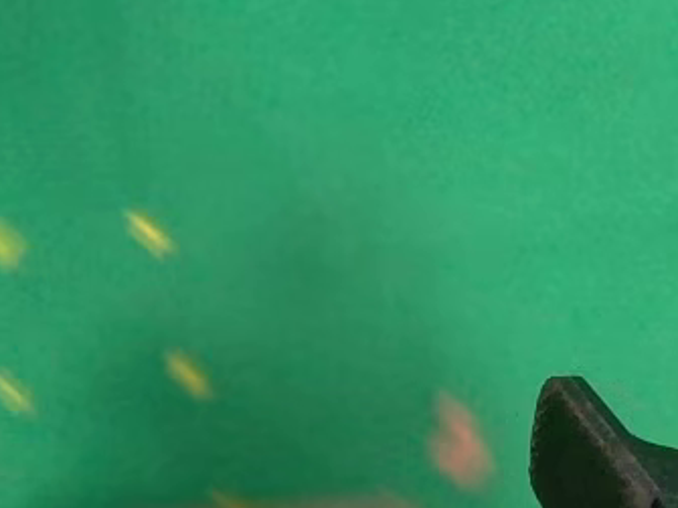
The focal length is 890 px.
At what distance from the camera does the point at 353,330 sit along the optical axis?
40.4 cm

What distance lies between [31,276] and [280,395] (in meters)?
0.126

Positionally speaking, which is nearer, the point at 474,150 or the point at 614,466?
the point at 614,466

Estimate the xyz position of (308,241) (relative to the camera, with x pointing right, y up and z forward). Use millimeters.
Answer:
(-15, 5, 407)

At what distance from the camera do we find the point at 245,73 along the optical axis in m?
0.415

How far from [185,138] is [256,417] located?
0.132 metres

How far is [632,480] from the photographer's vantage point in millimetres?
121

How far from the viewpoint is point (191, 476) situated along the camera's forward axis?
386 millimetres

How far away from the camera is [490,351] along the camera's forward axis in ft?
1.342

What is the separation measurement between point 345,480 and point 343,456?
0.011 m

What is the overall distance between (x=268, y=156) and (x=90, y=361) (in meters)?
0.124

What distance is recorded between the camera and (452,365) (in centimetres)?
40.6

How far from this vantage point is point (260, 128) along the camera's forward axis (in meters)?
0.412

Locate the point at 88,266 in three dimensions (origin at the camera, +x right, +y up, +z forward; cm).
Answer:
(-11.5, -0.5, 39.4)

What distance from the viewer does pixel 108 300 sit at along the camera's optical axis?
1.289ft

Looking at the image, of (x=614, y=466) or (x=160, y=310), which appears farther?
(x=160, y=310)

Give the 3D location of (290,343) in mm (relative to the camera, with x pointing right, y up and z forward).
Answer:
(-23, -40, 400)

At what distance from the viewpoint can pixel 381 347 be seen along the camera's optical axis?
40.4 cm

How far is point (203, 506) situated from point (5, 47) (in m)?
0.231

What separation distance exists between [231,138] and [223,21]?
55 mm
